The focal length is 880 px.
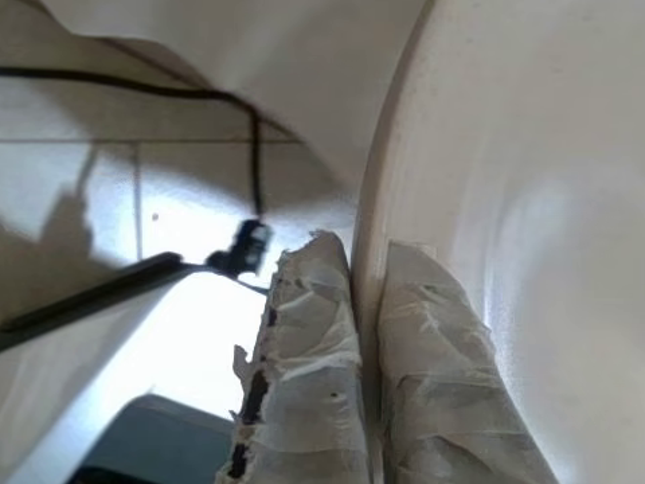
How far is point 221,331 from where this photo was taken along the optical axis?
0.580 metres

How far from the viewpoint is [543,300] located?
0.532ft

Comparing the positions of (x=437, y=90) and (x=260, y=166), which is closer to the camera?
(x=437, y=90)

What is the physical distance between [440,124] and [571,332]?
5.1 cm

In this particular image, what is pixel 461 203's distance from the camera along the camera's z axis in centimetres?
14.9

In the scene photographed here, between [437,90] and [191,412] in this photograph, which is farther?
[191,412]

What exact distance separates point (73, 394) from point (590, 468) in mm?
429

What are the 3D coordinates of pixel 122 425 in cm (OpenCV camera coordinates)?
(-12.9, 11.9, 55.1)

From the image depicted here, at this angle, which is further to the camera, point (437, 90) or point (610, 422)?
point (610, 422)

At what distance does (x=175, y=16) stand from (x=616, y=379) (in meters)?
0.399

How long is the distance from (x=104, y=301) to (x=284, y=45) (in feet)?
0.645

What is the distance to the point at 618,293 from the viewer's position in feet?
0.556

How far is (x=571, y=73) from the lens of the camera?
0.160 meters

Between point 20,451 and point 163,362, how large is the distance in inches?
4.10

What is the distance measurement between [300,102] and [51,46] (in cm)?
30.7

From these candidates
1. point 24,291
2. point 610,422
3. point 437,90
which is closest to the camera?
point 437,90

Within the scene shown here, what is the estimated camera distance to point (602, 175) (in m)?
0.166

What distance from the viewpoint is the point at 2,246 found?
74.3 centimetres

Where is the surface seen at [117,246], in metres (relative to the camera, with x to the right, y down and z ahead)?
(-0.188, 0.005, 0.794)

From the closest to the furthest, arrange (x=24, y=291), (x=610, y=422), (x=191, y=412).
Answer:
(x=610, y=422) → (x=191, y=412) → (x=24, y=291)

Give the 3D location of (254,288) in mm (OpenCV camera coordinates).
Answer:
(-48, 33, 601)

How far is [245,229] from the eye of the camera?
2.064 ft

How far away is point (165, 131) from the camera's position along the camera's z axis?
0.807 meters
